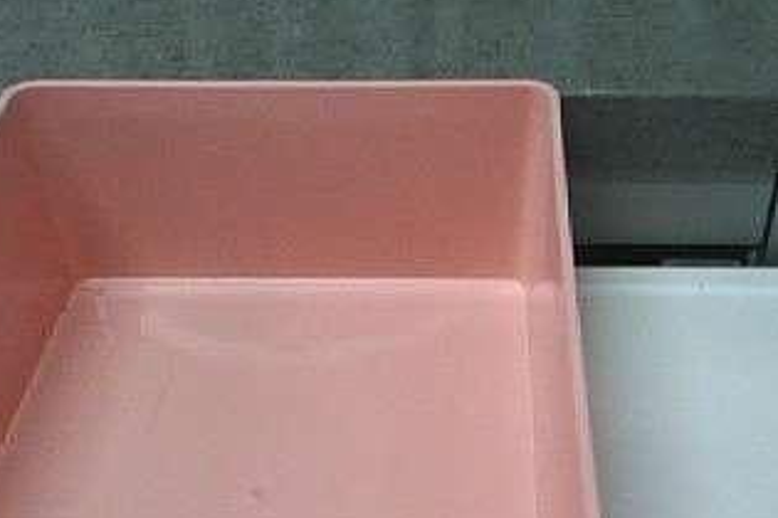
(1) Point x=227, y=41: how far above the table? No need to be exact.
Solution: It's 0.09m up.
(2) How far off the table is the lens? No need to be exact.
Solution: It's 0.35m up.
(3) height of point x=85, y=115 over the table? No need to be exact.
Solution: It's 0.09m up.
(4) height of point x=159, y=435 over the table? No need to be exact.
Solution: Its height is 0.00m.
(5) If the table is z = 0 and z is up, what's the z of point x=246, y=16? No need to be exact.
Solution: It's 0.09m up.
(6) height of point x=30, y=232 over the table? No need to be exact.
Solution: Its height is 0.05m.
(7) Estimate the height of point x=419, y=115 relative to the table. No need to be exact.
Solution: Its height is 0.09m.
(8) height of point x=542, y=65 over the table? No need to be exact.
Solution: Its height is 0.09m.
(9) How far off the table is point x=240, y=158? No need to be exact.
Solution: It's 0.07m up.
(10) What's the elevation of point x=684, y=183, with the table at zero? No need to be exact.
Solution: Its height is 0.04m.
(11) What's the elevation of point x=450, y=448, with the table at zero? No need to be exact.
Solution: It's 0.00m up.
